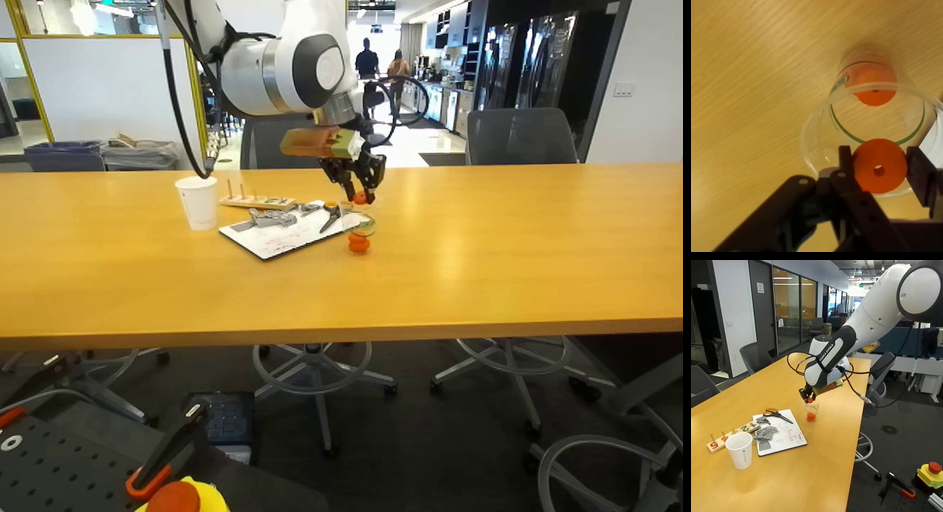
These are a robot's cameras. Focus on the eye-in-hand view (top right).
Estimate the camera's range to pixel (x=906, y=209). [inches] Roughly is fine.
14 inches
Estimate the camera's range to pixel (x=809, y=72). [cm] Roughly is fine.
25 centimetres
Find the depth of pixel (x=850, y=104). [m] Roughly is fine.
0.26 metres
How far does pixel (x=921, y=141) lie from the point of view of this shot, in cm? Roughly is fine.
28 centimetres
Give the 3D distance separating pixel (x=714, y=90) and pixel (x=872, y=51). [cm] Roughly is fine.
17 centimetres
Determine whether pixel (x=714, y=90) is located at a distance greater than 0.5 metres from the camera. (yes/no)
no
